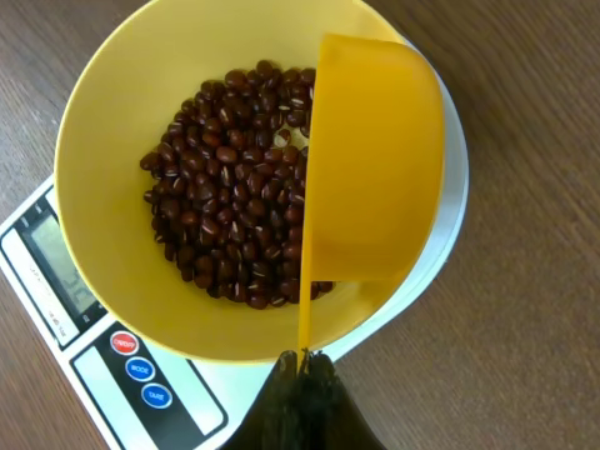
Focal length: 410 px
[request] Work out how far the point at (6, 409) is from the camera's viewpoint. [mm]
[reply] 217
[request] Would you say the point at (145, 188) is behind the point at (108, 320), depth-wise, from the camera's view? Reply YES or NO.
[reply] NO
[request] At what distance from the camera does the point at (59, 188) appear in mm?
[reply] 133
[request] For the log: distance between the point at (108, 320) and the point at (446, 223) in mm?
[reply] 159
